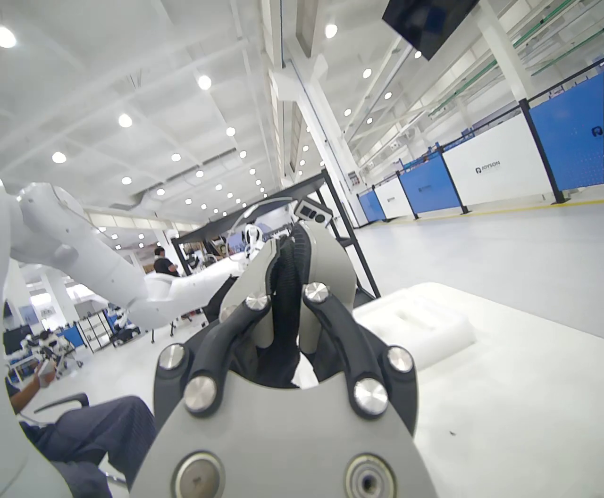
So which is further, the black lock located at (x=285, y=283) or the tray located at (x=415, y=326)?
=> The tray.
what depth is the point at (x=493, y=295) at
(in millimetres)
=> 1349 millimetres.
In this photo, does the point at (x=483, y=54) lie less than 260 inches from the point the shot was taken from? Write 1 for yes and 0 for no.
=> 1
